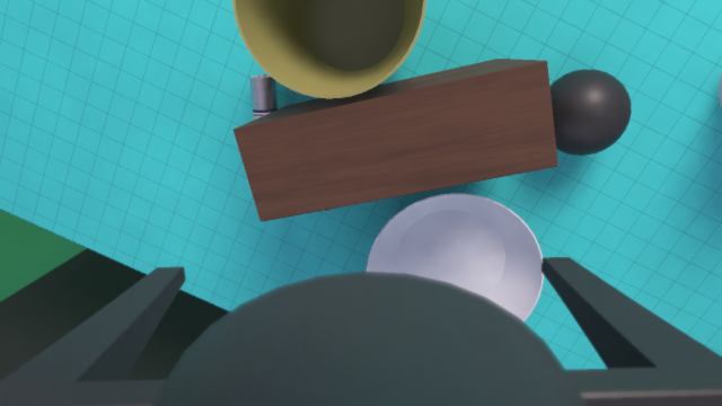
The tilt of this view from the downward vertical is 18 degrees.
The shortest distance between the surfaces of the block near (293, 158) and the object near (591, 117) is 1.6cm.
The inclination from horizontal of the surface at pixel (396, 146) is 0 degrees.
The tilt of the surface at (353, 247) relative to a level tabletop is 0 degrees.
